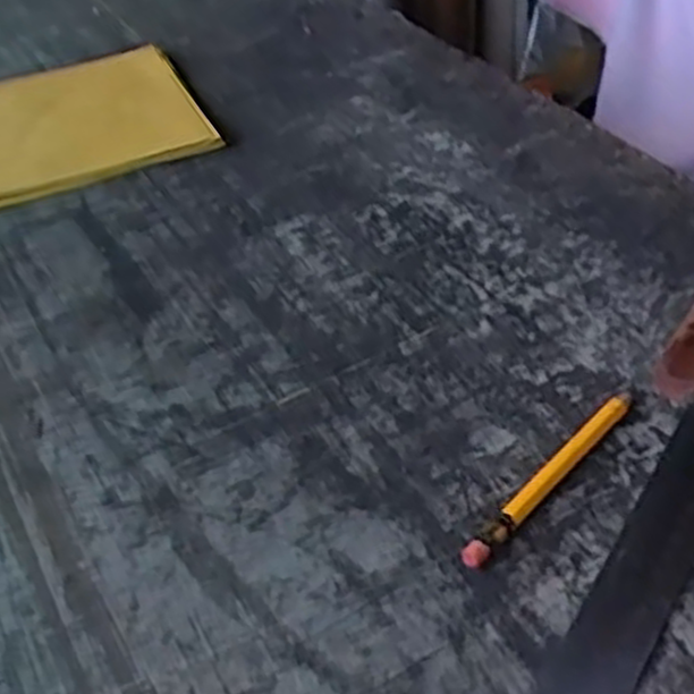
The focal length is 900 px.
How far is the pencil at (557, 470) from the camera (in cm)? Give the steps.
Edge pixels: (628, 393), (465, 565)
True span parallel to the image plane ≈ 10.1 cm
Apparent span = √((628 - 465)² + (565 - 393)²) = 237 px
Distance = focal length × true span / apparent span = 900 × 10.1 / 237 = 38.4 cm
